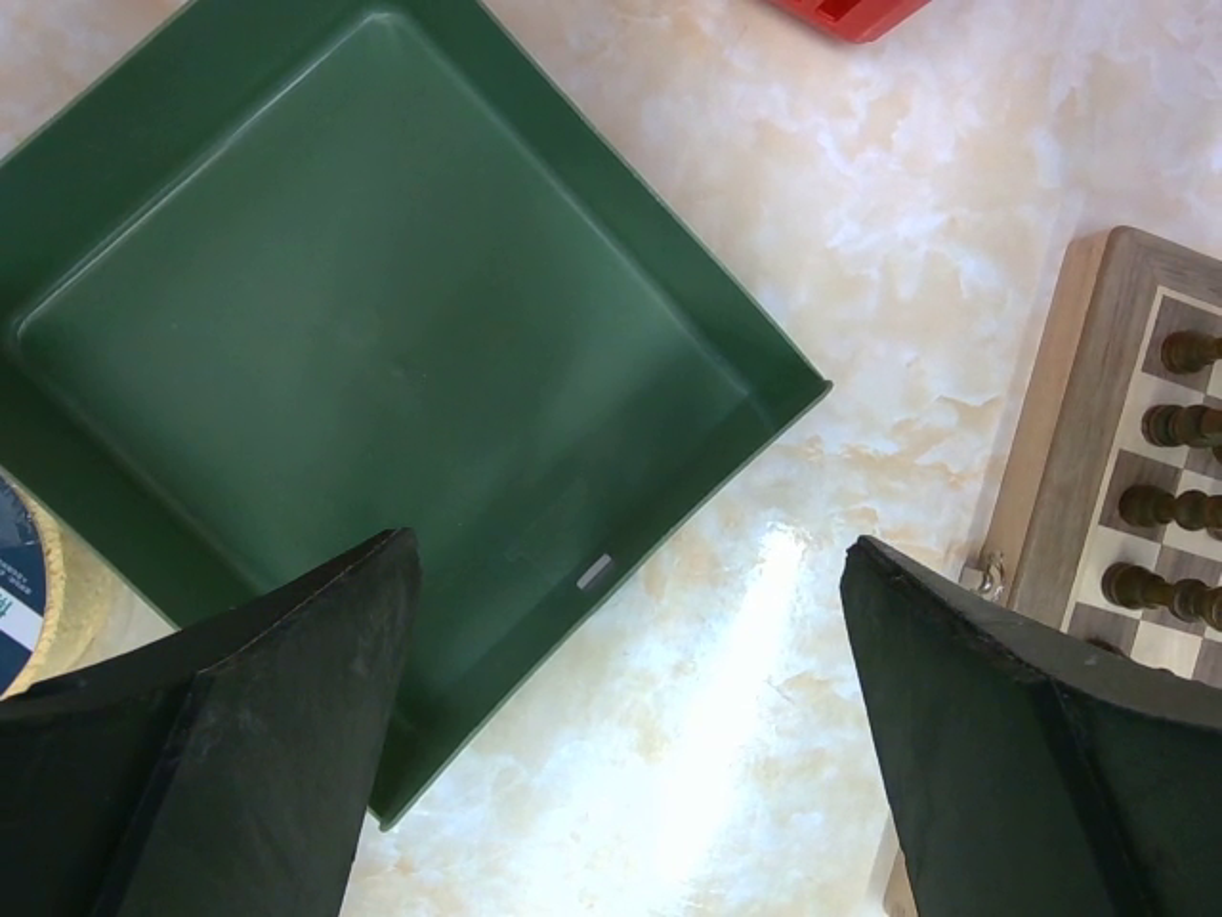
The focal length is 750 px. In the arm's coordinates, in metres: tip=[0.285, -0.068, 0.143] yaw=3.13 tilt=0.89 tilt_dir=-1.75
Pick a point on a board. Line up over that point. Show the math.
Board: pixel (1072, 438)
Spot straight below the gripper: (561, 513)
Error right in the image ~ 0.192 m
Error up in the image ~ 0.026 m
Image right, in the arm's axes = (cos(yaw), sin(yaw)) = (cos(3.13), sin(3.13)) = (-1.000, 0.012)
Image up, in the arm's axes = (-sin(yaw), cos(yaw)) = (-0.012, -1.000)
Move = error right * image right + error up * image up = 0.192 * (-1.000, 0.012) + 0.026 * (-0.012, -1.000) = (-0.192, -0.024) m
Goal = tip + move = (0.285, -0.068) + (-0.192, -0.024) = (0.093, -0.092) m
Length of the move = sqrt((-0.192)**2 + (-0.024)**2) = 0.193 m
Already lined up (within 0.02 m)? 0.193 >= 0.02, so no
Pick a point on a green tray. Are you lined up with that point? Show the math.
Green tray: pixel (382, 323)
Spot straight below the gripper: (561, 513)
Error right in the image ~ -0.063 m
Error up in the image ~ 0.067 m
Image right, in the arm's axes = (cos(yaw), sin(yaw)) = (cos(3.13), sin(3.13)) = (-1.000, 0.012)
Image up, in the arm's axes = (-sin(yaw), cos(yaw)) = (-0.012, -1.000)
Move = error right * image right + error up * image up = -0.063 * (-1.000, 0.012) + 0.067 * (-0.012, -1.000) = (0.062, -0.068) m
Goal = tip + move = (0.285, -0.068) + (0.062, -0.068) = (0.347, -0.136) m
Length of the move = sqrt(0.062**2 + (-0.068)**2) = 0.092 m
Lined up (within 0.02 m)? 0.092 >= 0.02, so no
